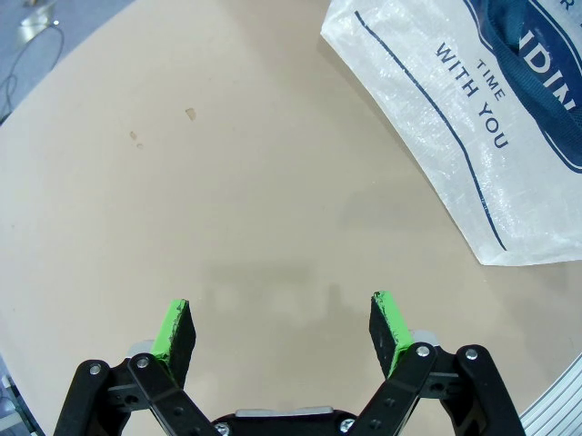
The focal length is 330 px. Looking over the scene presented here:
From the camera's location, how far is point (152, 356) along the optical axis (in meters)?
0.096

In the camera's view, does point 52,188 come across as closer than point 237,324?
No

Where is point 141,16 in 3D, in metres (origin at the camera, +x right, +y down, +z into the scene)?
(-0.164, -0.227, 0.287)

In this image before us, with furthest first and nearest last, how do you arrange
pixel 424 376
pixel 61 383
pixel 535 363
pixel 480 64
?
pixel 61 383 > pixel 535 363 > pixel 480 64 > pixel 424 376

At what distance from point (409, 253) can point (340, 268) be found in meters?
0.055

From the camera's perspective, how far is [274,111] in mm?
262

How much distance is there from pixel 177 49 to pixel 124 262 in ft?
0.681

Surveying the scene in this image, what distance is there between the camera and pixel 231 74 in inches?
10.57

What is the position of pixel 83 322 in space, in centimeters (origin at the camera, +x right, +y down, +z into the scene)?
(-19.9, 9.6, 26.3)

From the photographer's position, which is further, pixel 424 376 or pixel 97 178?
pixel 97 178

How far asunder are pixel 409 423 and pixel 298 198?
0.213m

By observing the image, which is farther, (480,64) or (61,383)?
(61,383)

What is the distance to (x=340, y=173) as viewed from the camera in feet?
0.827

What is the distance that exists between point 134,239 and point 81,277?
7.4 centimetres

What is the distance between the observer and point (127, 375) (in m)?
0.092

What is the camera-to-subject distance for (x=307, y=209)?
0.252 metres

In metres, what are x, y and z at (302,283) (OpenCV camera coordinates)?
(0.009, 0.047, 0.248)

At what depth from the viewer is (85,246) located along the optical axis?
0.881 ft

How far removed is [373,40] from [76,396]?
0.265 m

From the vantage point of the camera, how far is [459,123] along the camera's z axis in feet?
0.643

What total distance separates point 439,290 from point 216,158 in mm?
208

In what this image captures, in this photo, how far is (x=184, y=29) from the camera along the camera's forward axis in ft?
0.914

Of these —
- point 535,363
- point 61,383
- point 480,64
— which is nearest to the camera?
point 480,64
